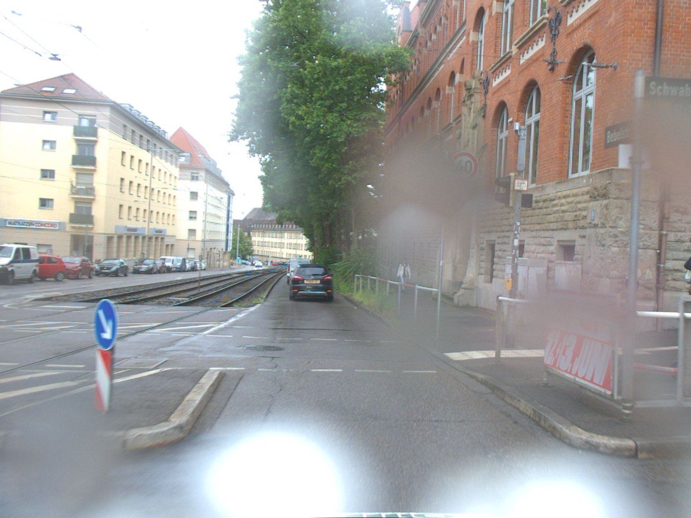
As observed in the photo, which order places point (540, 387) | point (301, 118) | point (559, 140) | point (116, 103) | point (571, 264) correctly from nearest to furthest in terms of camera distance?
point (540, 387) → point (571, 264) → point (559, 140) → point (301, 118) → point (116, 103)

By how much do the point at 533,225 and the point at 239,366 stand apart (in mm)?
11072

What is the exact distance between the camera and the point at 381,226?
6553cm

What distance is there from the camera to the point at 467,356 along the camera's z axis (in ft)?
37.0

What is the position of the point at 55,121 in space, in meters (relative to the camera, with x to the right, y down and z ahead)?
(-28.67, -12.99, 69.76)

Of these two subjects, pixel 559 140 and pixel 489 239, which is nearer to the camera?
pixel 559 140

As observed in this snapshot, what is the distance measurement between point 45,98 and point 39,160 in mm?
5999

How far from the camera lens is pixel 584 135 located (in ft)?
53.4

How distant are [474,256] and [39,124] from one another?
58.5 meters

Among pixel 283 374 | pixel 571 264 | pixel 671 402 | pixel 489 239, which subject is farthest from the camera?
pixel 489 239

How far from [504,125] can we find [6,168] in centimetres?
6058

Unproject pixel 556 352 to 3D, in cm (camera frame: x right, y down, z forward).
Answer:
(242, 103, 793)

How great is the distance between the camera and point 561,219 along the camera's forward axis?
16.5 metres

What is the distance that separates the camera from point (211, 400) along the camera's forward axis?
7.25 meters

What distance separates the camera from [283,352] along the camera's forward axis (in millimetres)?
11543

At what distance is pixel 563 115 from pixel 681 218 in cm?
433

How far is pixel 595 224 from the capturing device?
14327 millimetres

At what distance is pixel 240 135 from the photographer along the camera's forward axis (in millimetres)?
51281

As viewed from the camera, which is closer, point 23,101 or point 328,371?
point 328,371

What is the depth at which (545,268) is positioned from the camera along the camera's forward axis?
17.1 meters

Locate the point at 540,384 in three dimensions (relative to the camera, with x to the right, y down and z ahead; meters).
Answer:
(2.29, 1.41, 8.14)

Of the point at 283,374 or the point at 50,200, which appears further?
the point at 50,200

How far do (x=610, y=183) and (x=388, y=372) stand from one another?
6.86m
